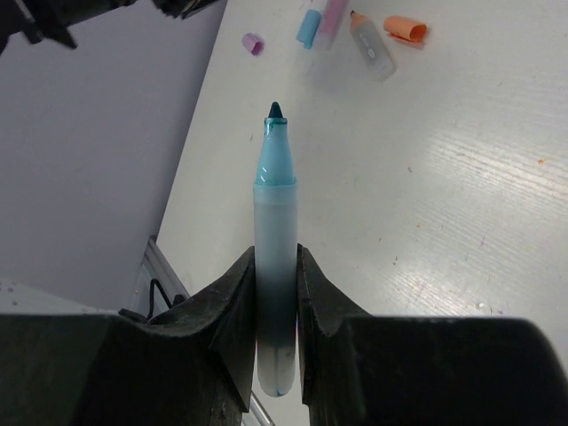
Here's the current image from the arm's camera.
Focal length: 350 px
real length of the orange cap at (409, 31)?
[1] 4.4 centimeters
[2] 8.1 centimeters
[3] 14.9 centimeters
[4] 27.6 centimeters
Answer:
[1]
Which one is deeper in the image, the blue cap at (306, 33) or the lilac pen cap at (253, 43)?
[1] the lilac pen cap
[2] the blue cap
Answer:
[1]
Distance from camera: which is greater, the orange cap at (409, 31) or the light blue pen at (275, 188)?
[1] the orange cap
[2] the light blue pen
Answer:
[1]
